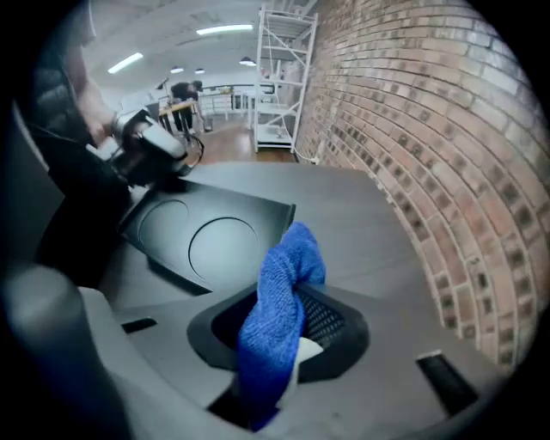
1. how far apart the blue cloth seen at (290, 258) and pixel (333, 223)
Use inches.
roughly 8.0 in
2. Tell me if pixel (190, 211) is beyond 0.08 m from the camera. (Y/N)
Y
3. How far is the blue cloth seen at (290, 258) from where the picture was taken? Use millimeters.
roughly 99 mm
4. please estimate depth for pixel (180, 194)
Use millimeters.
roughly 173 mm
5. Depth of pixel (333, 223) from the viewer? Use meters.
roughly 0.266 m
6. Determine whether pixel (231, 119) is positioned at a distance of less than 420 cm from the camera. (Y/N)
Y
